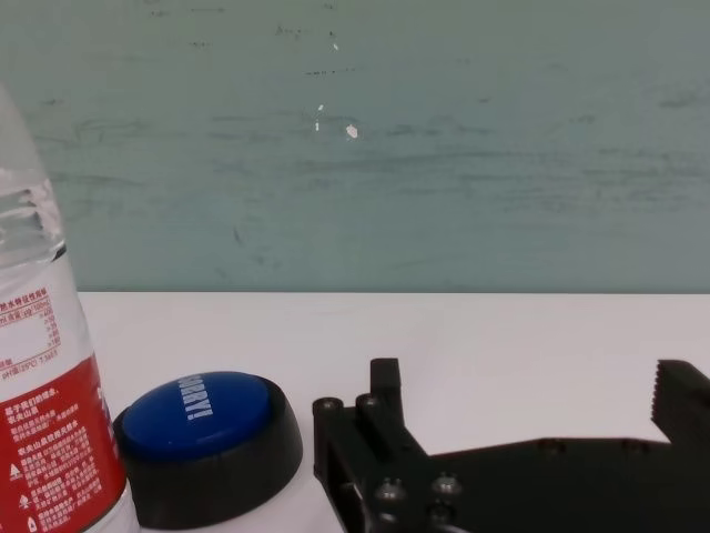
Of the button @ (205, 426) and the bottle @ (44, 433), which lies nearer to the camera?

The bottle.

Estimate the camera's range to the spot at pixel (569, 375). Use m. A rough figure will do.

0.37 m.

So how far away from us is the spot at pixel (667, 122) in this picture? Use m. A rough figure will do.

0.43 m.

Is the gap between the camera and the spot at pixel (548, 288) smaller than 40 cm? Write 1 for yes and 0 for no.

0

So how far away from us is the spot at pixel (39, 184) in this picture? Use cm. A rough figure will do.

21 cm.

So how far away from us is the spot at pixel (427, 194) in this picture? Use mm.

482 mm.

